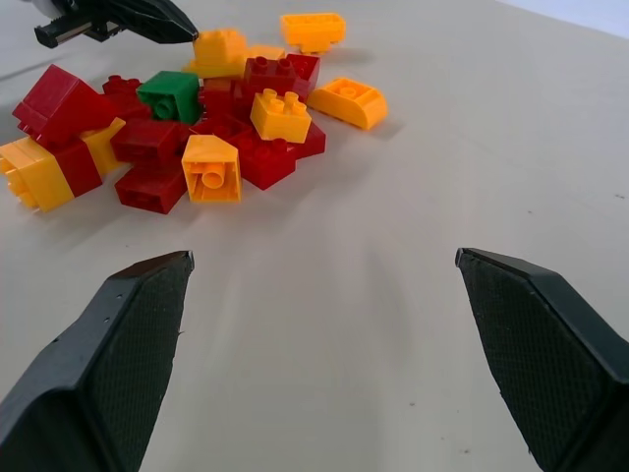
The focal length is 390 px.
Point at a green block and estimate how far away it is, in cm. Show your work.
Location: (170, 92)
Edges: (140, 97), (198, 97)
Span in pixels = 198 - 140 = 58 px
True span ≈ 3.8 cm
Depth = focal length × true span / span in pixels = 390 × 3.8 / 58 = 25.6 cm
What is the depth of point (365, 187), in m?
0.243
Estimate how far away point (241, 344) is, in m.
0.164
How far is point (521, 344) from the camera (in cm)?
7.5
